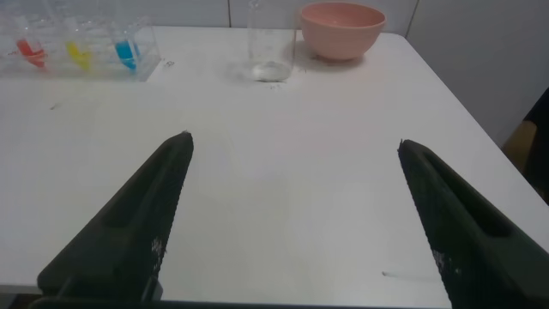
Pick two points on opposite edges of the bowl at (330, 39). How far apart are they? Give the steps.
Physical size ≈ 12.6 cm
Edge pixels: (302, 31), (380, 31)
Size in pixels = 380 − 302 = 78 px
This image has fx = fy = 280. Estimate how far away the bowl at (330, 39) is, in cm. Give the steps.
Depth = focal length × physical size ÷ size in pixels = 280 × 12.6 ÷ 78 = 45.2 cm
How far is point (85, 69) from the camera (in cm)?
44.4
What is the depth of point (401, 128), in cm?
36.7
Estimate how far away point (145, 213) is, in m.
0.080
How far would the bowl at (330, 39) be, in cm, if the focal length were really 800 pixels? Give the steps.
Depth = focal length × physical size ÷ size in pixels = 800 × 12.6 ÷ 78 = 129.2 cm
